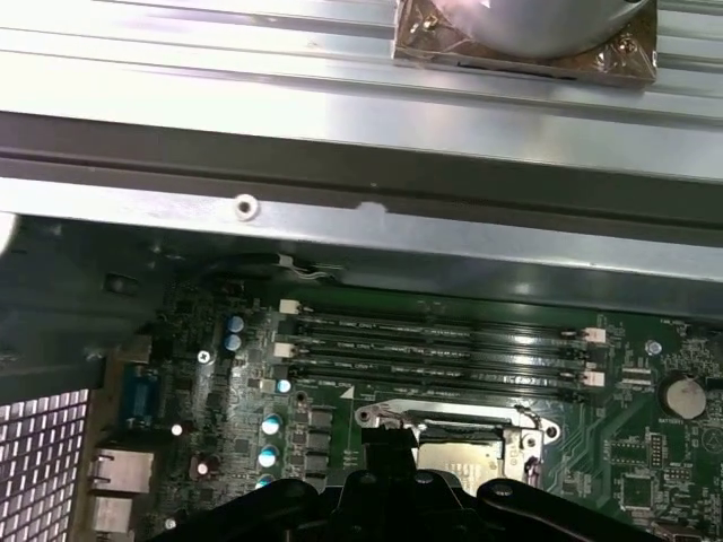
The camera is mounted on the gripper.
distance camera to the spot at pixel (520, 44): 10 inches
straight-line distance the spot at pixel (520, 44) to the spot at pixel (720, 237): 9 inches
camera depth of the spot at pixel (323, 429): 9 inches
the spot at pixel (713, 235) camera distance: 3 inches
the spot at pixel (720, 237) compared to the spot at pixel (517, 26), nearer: the spot at pixel (720, 237)
